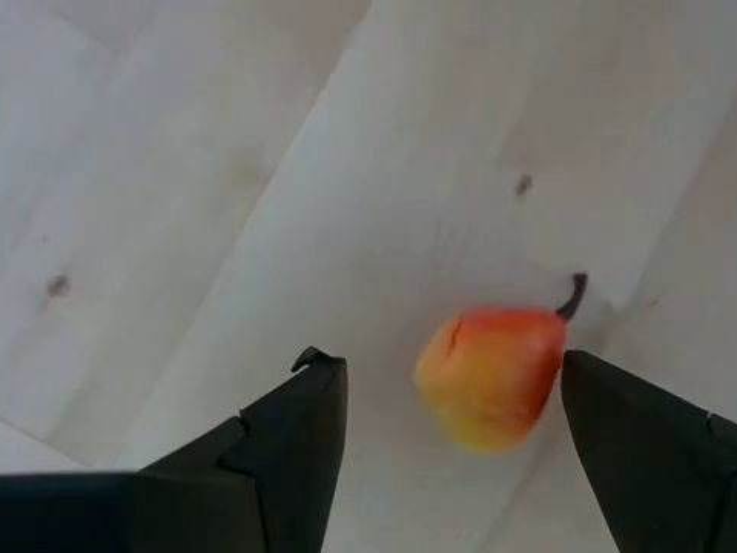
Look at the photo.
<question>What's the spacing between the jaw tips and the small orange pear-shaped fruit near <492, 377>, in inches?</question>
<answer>approx. 0.4 in</answer>
